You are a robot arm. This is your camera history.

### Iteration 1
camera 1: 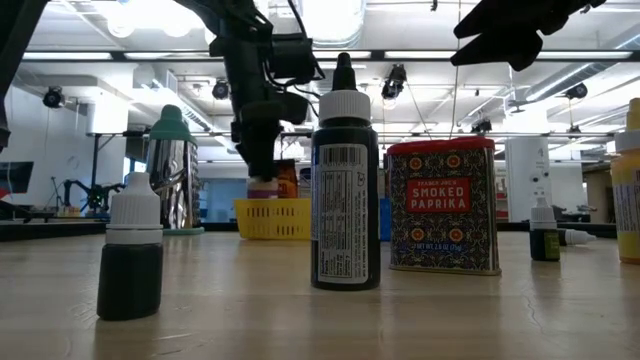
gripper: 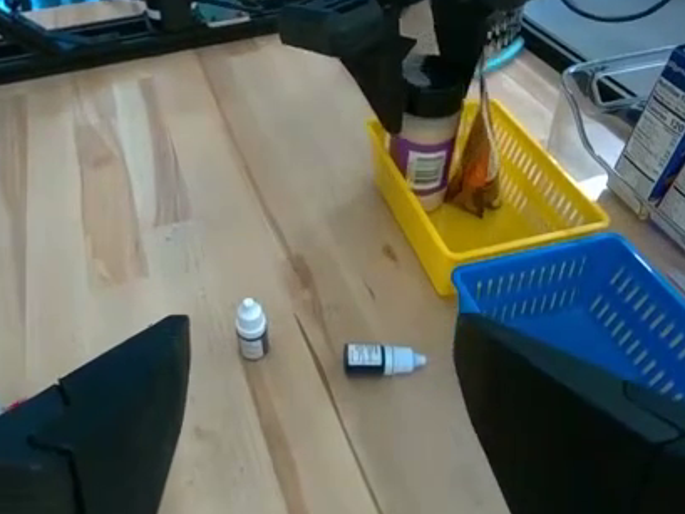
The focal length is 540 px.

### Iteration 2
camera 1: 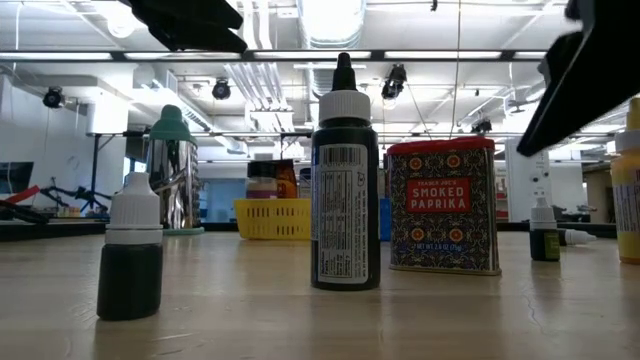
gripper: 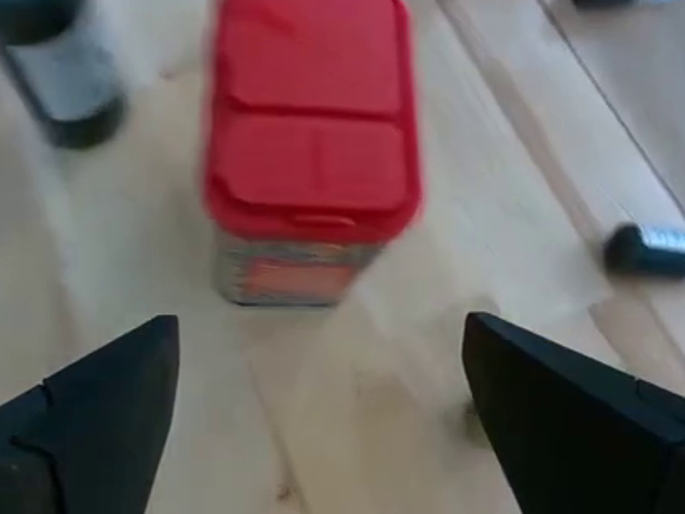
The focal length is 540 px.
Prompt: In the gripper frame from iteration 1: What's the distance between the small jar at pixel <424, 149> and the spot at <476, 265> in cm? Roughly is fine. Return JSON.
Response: {"answer_cm": 10}

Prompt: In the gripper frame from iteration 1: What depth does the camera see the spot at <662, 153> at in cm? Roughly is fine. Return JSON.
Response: {"answer_cm": 40}

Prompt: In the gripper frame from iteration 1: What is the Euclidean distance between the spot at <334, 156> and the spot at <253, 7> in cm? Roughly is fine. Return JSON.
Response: {"answer_cm": 27}

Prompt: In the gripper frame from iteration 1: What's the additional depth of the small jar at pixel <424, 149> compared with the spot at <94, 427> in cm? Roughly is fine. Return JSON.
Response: {"answer_cm": 32}

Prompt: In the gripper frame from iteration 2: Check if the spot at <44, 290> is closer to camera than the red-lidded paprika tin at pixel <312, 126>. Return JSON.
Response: {"answer": false}

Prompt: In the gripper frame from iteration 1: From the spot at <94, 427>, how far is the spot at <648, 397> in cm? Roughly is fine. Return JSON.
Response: {"answer_cm": 7}

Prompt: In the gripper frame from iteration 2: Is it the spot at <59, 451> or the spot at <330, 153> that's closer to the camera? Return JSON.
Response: {"answer": "spot at <59, 451>"}

